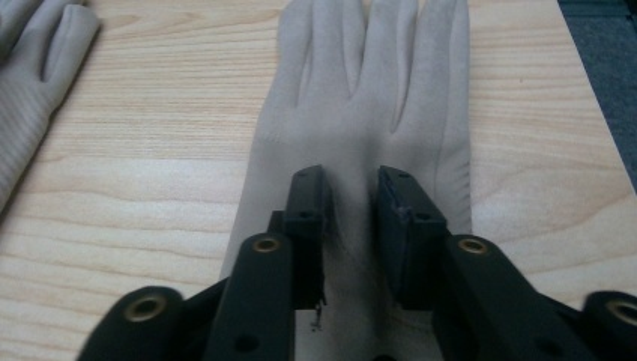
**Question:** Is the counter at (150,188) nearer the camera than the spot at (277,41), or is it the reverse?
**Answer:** Going with the counter at (150,188).

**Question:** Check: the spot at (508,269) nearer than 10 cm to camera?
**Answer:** Yes

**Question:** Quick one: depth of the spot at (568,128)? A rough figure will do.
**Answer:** The camera is 13 cm from the spot at (568,128).

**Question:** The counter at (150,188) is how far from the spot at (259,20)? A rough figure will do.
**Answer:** They're about 11 cm apart.

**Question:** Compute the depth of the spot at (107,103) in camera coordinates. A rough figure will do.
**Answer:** I'd estimate 16 cm.

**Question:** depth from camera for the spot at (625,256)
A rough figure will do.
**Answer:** I'd estimate 10 cm.

